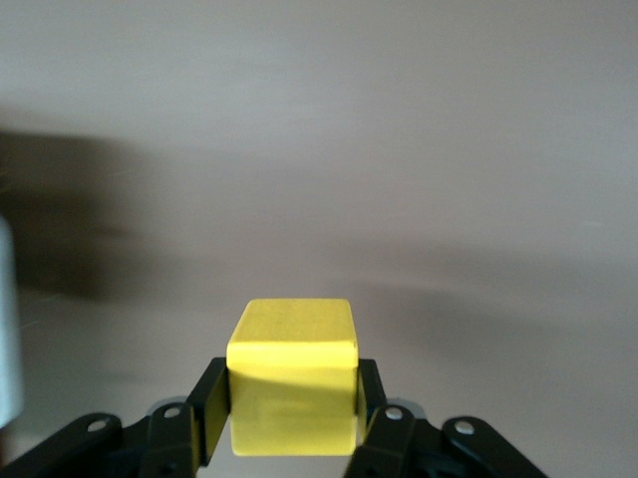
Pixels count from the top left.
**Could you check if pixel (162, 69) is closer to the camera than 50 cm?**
yep

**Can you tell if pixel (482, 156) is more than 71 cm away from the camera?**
nope

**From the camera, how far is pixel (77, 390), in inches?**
Close to 17.3 in.

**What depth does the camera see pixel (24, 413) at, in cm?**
Roughly 45.3 cm from the viewpoint.

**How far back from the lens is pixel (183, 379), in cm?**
The camera is 42.3 cm from pixel (183, 379).

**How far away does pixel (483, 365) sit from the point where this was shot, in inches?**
I'd say 15.1 in.

